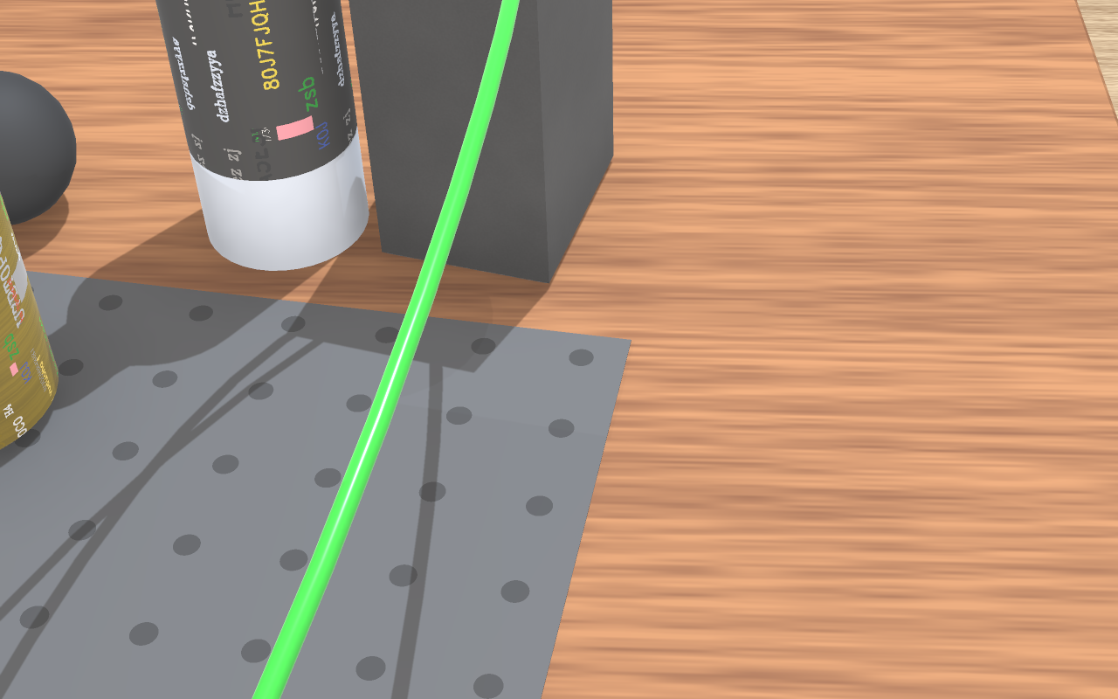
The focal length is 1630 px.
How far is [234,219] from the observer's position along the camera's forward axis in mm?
574

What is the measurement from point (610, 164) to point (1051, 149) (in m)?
0.169

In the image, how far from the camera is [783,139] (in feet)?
2.087

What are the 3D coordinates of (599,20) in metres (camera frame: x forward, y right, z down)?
(0.570, 0.014, -0.115)

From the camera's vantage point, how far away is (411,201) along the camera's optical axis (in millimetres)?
567

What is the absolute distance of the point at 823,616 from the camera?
465mm

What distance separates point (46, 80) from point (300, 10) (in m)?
0.206

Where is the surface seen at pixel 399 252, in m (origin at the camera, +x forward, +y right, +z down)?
(0.585, -0.057, -0.035)

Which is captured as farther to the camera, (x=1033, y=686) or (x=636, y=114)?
(x=636, y=114)

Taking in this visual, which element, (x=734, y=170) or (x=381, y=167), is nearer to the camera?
(x=381, y=167)

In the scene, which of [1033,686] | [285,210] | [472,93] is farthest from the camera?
[285,210]

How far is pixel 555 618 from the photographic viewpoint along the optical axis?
1.530ft

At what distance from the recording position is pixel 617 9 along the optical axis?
71.1cm

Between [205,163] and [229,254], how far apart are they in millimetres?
39

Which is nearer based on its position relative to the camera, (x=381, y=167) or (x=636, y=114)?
(x=381, y=167)

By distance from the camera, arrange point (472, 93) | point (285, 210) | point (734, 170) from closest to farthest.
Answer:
1. point (472, 93)
2. point (285, 210)
3. point (734, 170)

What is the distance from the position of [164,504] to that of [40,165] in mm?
151

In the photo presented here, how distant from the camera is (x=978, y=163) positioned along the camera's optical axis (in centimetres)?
62.1

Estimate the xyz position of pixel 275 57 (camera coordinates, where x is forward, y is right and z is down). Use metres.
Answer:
(0.528, -0.092, -0.095)

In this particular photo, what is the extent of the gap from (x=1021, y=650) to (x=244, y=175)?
295 mm

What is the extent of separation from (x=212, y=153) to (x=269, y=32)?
5.5 centimetres

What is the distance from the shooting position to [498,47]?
1.160 feet

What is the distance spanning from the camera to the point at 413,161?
55.5 cm
